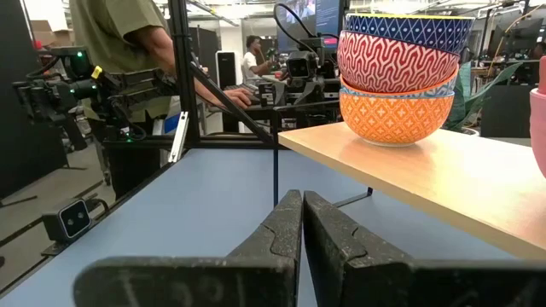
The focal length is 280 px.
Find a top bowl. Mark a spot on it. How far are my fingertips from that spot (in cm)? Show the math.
Where the fingertips would meet: at (301, 201), depth ≈ 10.9 cm
Top bowl: at (438, 32), depth ≈ 23.6 cm
Ahead = object depth - fingertip depth = 23.6 - 10.9 = 12.7 cm
Right of the fingertips ≈ 13.1 cm
Down from the fingertips ≈ -12.4 cm
Straight-line distance = √(ahead² + right² + down²) = √(12.7² + 13.1² + (-12.4)²) = 22.1 cm
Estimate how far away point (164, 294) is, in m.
0.035
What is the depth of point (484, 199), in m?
0.197
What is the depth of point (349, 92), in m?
0.308
